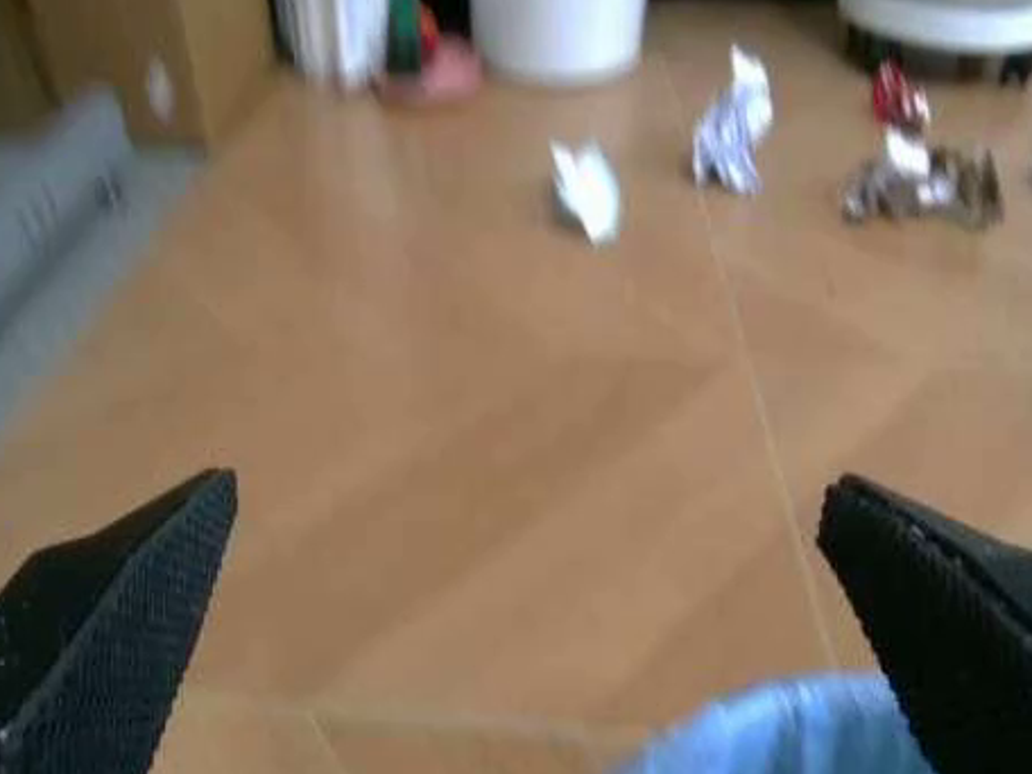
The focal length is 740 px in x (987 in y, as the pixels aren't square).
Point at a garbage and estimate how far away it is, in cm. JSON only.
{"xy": [734, 127], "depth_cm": 105.8}
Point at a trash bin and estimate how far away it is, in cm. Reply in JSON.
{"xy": [557, 7], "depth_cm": 127.4}
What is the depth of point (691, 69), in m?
1.382
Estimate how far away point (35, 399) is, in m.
0.767
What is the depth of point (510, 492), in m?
0.668
